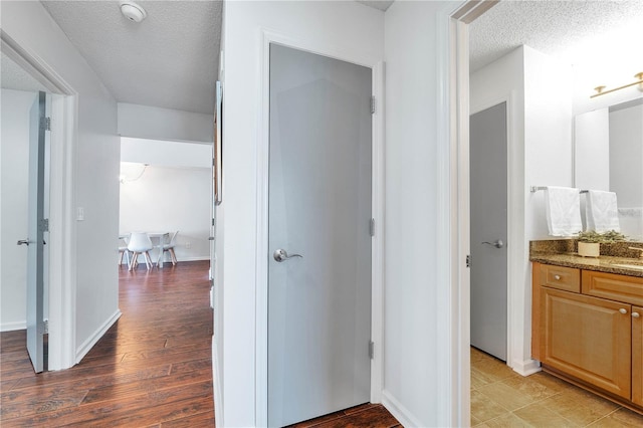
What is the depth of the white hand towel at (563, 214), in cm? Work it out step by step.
Edges: (563, 187), (563, 237)
True span ≈ 38.3 cm
Apparent span = 237 - 187 = 50 px
Focal length ≈ 280 px
Depth = focal length × true span / apparent span = 280 × 38.3 / 50 = 214.5 cm
